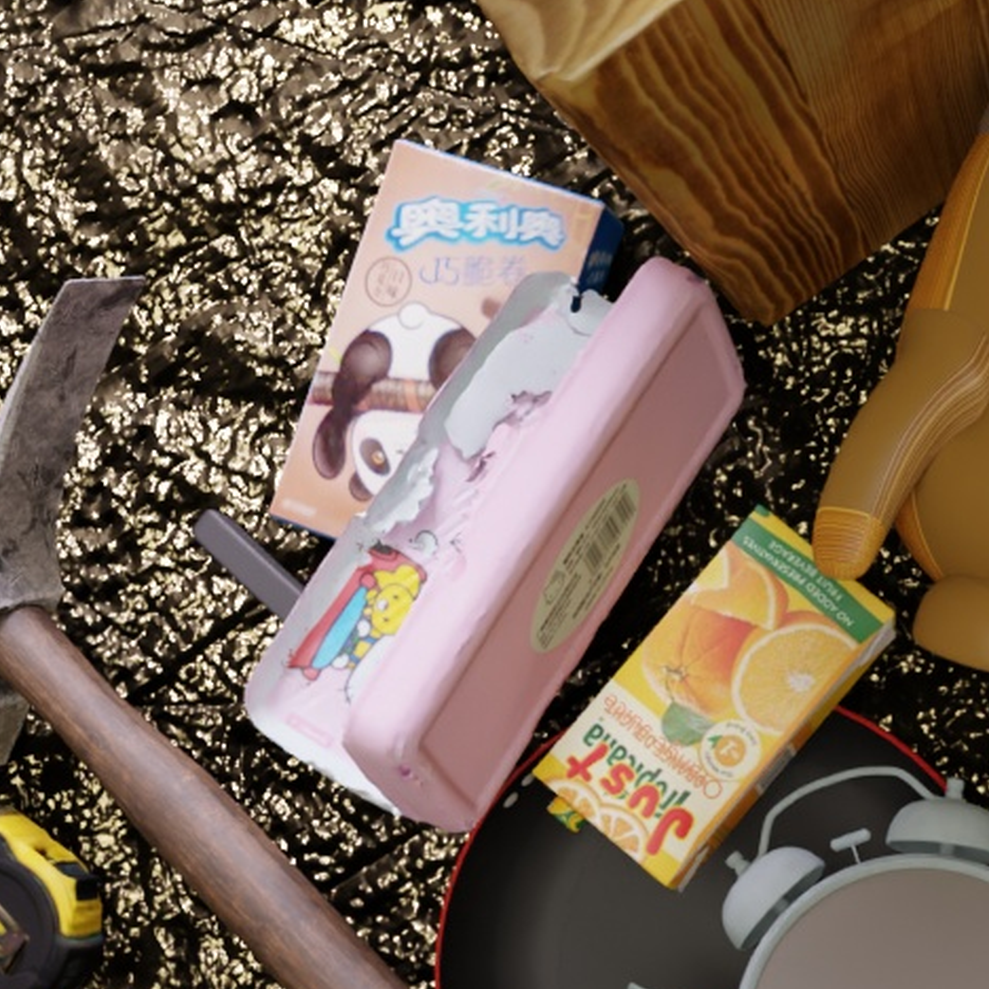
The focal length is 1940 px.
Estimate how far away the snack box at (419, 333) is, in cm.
73.2
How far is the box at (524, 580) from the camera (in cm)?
65.9
